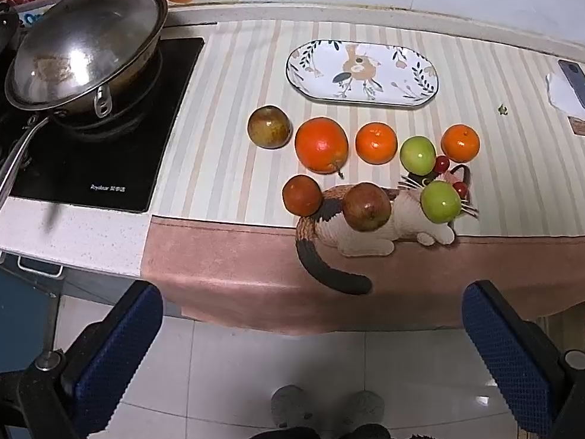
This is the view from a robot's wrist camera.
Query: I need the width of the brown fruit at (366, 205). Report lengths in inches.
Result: 2.6 inches.
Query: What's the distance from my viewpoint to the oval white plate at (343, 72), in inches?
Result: 26.2 inches.
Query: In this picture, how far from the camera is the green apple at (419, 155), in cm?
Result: 53.2 centimeters.
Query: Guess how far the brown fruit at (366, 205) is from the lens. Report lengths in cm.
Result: 47.5 centimeters.
